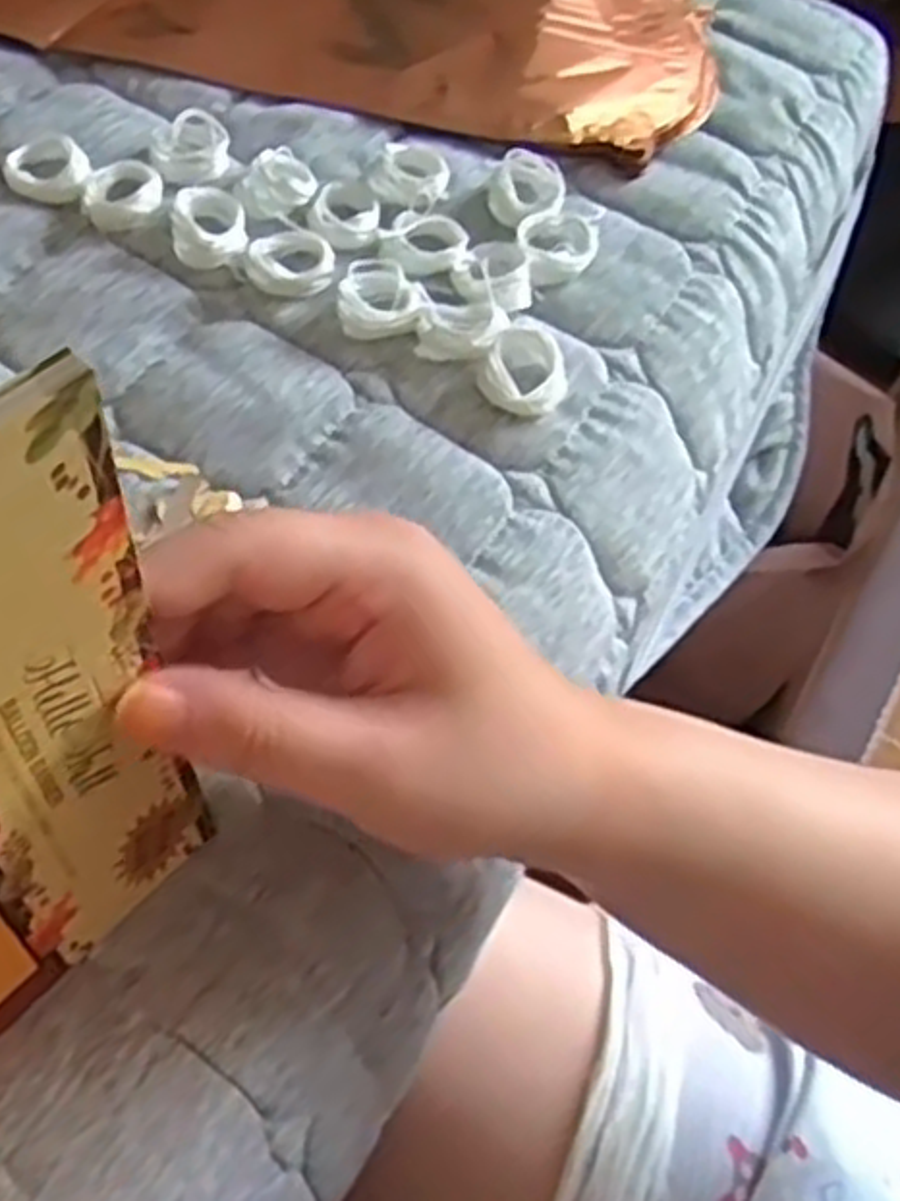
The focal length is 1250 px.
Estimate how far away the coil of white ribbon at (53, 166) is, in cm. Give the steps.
Edge pixels: (2, 169), (93, 169)
Real size ≈ 3.4 cm
Apparent size = 93 − 2 = 91 px
Depth = focal length × real size ÷ apparent size = 1250 × 3.4 ÷ 91 = 46.7 cm
